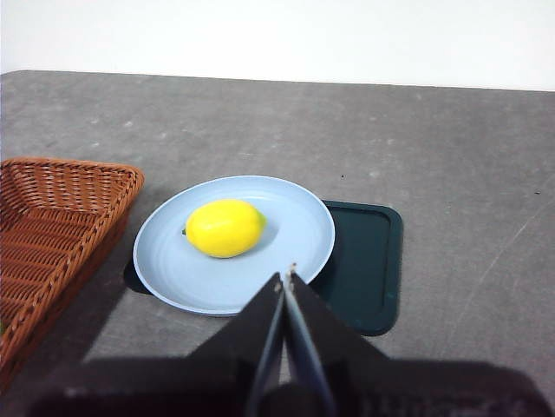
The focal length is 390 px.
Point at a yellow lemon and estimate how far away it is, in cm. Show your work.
Location: (224, 228)
Edge pixels: (201, 251), (249, 203)
Size in the image = √((249 - 201)² + (251 - 203)²) = 68 px
Real size ≈ 6.5 cm
Depth = focal length · real size / size in the image = 390 · 6.5 / 68 = 37.3 cm
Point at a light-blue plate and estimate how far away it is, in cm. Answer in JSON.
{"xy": [299, 228], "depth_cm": 41.9}
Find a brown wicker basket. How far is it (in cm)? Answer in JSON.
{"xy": [52, 218], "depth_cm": 46.2}
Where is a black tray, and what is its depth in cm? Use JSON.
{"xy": [364, 261], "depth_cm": 38.9}
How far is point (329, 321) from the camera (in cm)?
9.4
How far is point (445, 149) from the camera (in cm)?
54.2
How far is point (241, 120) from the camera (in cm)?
64.7
